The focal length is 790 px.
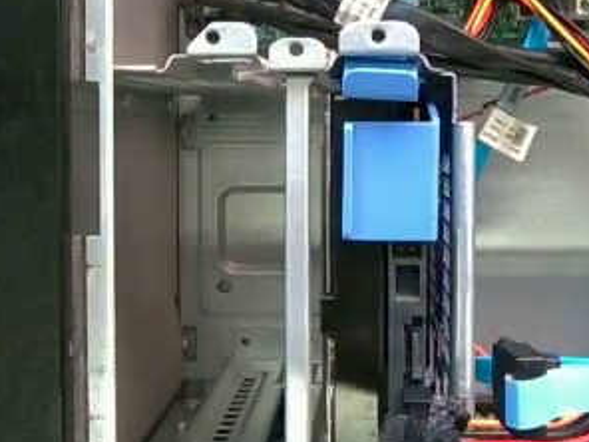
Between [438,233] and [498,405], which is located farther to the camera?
[438,233]

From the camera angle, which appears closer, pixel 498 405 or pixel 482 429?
pixel 498 405

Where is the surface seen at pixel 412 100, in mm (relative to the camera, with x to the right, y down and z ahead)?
(26, -26, 167)

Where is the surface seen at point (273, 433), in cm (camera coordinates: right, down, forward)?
(-0.6, 6.8, 26.4)

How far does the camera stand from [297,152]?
17.5 centimetres

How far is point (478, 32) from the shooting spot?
0.26 meters

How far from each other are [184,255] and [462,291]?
17.3 cm

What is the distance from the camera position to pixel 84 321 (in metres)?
0.17

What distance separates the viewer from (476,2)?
10.56 inches

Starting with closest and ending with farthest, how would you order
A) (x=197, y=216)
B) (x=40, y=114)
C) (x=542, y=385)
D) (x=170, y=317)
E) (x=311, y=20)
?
1. (x=542, y=385)
2. (x=40, y=114)
3. (x=311, y=20)
4. (x=170, y=317)
5. (x=197, y=216)

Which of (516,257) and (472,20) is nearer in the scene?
(472,20)

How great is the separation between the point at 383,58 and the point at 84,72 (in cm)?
6.3

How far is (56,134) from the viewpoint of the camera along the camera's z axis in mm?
160

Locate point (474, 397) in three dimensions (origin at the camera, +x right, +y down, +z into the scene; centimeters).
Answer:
(4.2, 4.1, 18.5)

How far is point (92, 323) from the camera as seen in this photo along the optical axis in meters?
0.17

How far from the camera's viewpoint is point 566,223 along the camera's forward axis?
32.4 centimetres

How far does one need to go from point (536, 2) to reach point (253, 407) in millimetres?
172

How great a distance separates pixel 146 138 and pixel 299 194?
119mm

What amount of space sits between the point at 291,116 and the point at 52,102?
0.161ft

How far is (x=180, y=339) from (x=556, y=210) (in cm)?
16.3

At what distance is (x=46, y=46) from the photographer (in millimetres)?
157

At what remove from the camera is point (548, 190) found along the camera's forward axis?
323mm

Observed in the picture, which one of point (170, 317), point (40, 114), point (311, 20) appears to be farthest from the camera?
point (170, 317)
